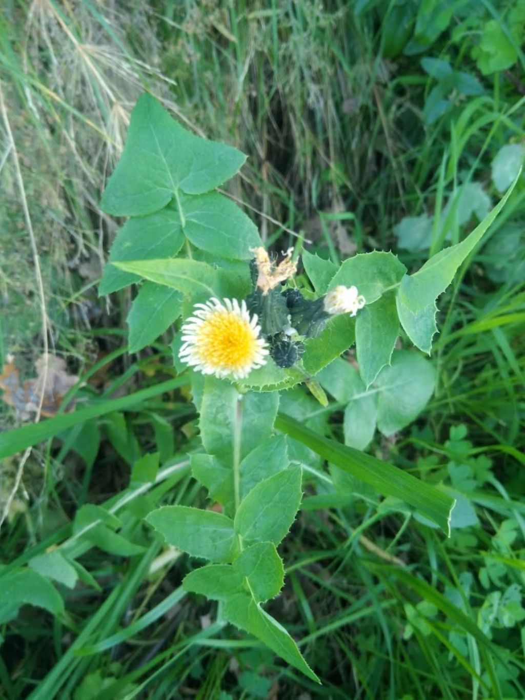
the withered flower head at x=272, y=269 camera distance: 21.6 cm
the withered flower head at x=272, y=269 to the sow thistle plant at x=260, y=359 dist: 2.5 cm
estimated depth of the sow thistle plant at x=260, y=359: 21.8 cm
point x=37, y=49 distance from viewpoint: 29.8 cm
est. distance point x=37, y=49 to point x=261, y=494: 19.2 cm
